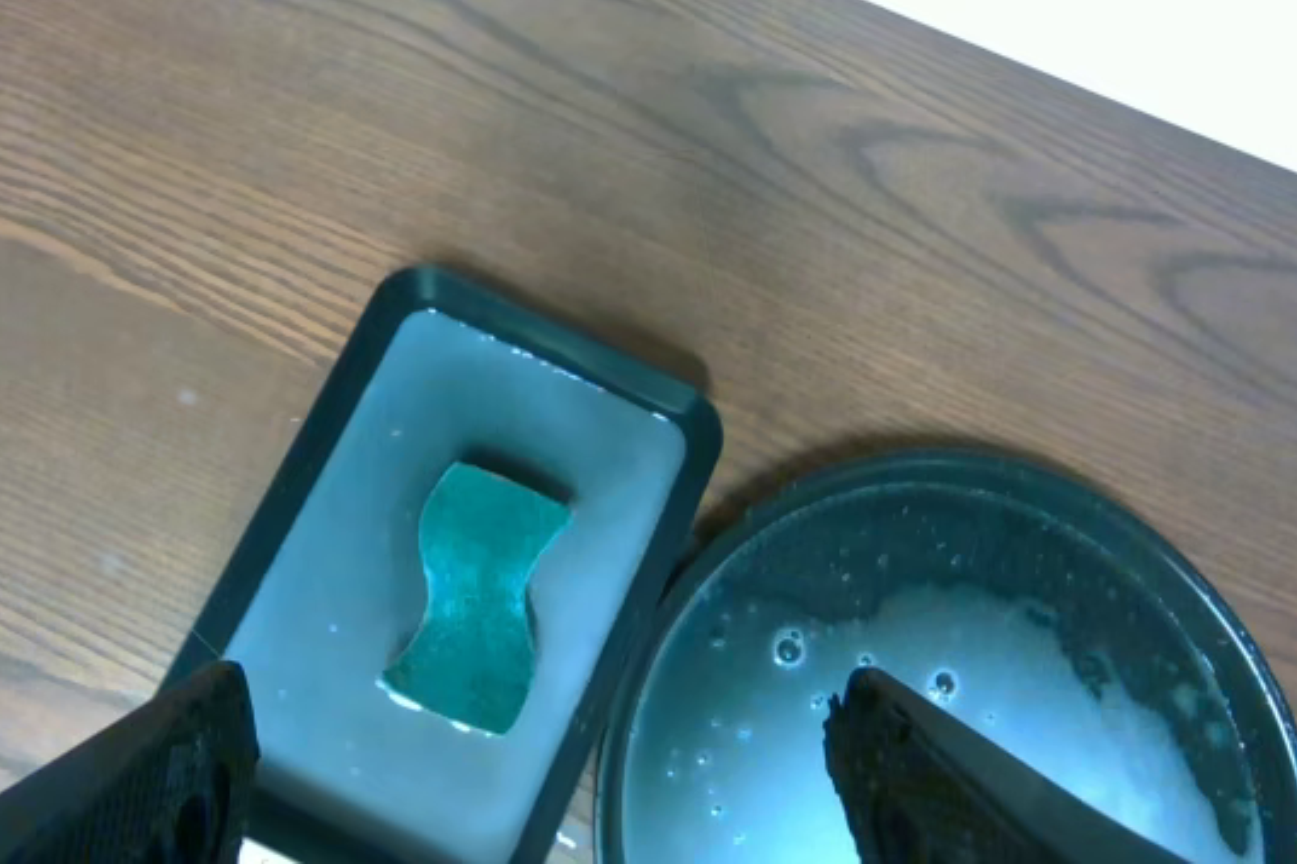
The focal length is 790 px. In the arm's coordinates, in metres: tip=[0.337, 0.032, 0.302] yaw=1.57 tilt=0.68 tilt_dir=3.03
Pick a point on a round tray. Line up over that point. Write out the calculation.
Round tray: at (940, 565)
Where the gripper would land: (488, 633)
Gap right in the image ≈ 0.240 m
Gap up in the image ≈ 0.036 m
Image right, in the arm's axes = (cos(yaw), sin(yaw)) = (cos(1.57), sin(1.57)) = (0.001, 1.000)
Image up, in the arm's axes = (-sin(yaw), cos(yaw)) = (-1.000, 0.001)
Move = gap right * image right + gap up * image up = 0.240 * (0.001, 1.000) + 0.036 * (-1.000, 0.001) = (-0.036, 0.240) m
Target = tip + move = (0.337, 0.032) + (-0.036, 0.240) = (0.301, 0.272) m
Length of the move = sqrt((-0.036)^2 + 0.240^2) = 0.243 m
Lined up already (within 0.02 m)? 0.243 >= 0.02, so no
